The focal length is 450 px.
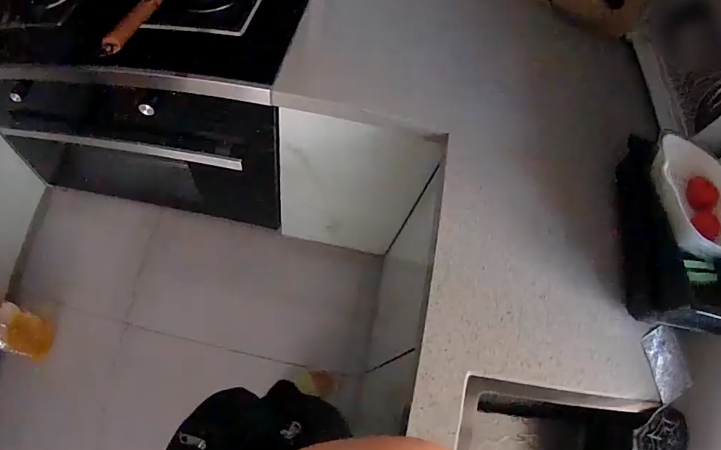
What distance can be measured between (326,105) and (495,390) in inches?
21.34

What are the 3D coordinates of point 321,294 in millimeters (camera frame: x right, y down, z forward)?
(-124, 222, 1421)

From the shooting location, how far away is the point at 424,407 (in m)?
0.58

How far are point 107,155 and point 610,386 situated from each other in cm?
142.9

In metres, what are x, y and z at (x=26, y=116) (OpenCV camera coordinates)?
(-0.752, -0.277, 0.784)

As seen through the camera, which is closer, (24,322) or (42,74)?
(42,74)

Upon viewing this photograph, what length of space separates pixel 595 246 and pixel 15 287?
1672 mm

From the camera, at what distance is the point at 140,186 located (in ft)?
4.13

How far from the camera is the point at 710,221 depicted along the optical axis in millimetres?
624

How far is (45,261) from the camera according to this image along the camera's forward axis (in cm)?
123.1

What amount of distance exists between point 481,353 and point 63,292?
1354mm

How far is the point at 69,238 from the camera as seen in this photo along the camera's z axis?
4.200 feet

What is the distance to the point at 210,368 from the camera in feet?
4.28

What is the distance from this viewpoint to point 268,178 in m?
1.06

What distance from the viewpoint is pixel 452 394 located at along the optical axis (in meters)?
0.59

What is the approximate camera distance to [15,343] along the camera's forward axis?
1.00m

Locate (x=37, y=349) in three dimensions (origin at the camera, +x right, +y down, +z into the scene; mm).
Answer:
(-1016, 358, 1087)

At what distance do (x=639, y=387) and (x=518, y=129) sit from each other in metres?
0.52

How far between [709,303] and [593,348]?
232 mm
